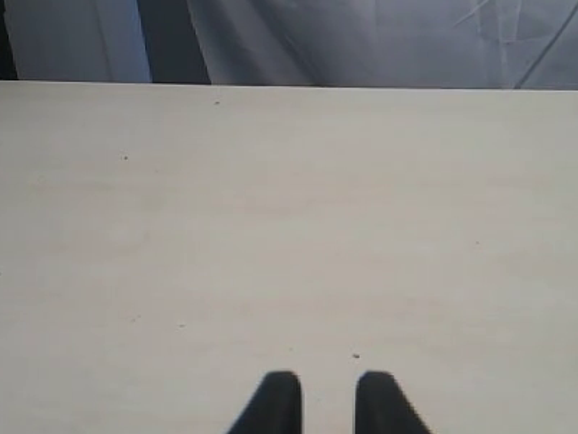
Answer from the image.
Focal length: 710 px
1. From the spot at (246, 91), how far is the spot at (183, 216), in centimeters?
Close to 22.6 centimeters.
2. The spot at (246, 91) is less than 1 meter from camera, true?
Yes
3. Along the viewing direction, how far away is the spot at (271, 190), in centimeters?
52.4 centimeters.
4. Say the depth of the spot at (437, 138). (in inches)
That's 23.0 inches.
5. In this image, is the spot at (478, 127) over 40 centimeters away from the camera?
Yes
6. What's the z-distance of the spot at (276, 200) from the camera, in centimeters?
Somewhere near 51.2 centimeters.
